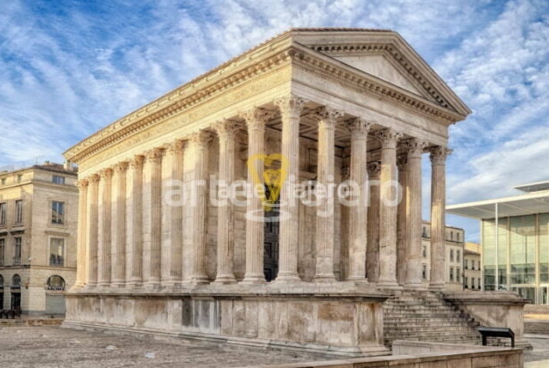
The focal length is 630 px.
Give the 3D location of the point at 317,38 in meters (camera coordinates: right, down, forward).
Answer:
(1.65, -5.56, 24.00)

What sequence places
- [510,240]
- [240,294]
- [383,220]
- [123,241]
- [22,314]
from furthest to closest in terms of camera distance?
[510,240] → [22,314] → [123,241] → [383,220] → [240,294]

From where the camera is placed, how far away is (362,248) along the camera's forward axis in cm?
2495

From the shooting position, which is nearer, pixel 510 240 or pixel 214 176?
pixel 214 176

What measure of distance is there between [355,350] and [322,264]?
4.91 meters

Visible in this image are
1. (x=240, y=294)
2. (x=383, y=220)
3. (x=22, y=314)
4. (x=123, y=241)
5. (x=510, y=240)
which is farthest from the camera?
(x=510, y=240)

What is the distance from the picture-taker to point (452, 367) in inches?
537

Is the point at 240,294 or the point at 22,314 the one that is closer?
the point at 240,294

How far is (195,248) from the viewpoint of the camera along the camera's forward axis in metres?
27.6

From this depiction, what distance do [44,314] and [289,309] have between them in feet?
137

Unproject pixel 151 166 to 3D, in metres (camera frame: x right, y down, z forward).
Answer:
(-6.28, -0.92, 32.16)

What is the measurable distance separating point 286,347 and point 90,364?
627 centimetres

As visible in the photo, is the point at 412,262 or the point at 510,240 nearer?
the point at 412,262

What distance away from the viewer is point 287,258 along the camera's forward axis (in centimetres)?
2262

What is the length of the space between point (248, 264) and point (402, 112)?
33.6 feet

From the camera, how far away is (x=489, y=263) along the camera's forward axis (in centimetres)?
7563

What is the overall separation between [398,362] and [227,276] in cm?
1401

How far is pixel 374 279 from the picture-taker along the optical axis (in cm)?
3240

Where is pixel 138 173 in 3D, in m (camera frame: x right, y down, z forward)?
(-7.30, -0.54, 33.77)

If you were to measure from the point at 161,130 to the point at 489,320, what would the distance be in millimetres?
17791

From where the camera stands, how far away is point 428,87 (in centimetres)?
2963

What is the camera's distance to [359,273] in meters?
24.9

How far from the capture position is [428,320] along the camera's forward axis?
80.0ft
